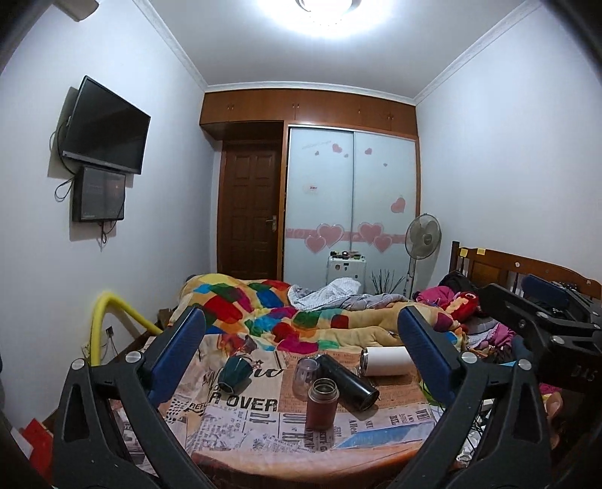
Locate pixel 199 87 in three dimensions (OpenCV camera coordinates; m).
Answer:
(-1.186, -1.798, 2.052)

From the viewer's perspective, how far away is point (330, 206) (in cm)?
243.4

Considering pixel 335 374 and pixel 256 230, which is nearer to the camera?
pixel 335 374

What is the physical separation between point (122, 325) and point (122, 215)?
2.466 ft

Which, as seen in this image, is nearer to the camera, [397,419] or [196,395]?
[397,419]

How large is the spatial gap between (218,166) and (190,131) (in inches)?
34.70

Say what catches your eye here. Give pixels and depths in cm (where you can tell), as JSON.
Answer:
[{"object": "colourful quilt", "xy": [271, 312], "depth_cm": 114.6}, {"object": "black tumbler", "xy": [348, 382], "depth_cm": 46.0}, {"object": "white tumbler", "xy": [388, 361], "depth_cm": 51.6}, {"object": "brown-red cup", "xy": [322, 404], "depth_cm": 34.7}, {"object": "dark green cup", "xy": [234, 371], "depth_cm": 48.3}, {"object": "round table", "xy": [263, 455]}]

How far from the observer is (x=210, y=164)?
282.8 cm

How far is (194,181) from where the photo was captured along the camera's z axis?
94.77 inches

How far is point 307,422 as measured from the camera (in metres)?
0.374

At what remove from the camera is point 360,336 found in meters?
0.884

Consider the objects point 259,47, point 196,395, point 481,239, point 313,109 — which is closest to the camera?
point 196,395

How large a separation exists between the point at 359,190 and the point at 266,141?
58.17 inches

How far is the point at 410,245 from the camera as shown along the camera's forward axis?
6.362 feet

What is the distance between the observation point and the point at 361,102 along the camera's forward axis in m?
2.271

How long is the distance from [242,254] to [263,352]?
2437 millimetres

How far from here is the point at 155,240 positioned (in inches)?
65.58

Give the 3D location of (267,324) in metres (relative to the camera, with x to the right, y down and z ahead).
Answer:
(-0.160, 0.383, 1.035)
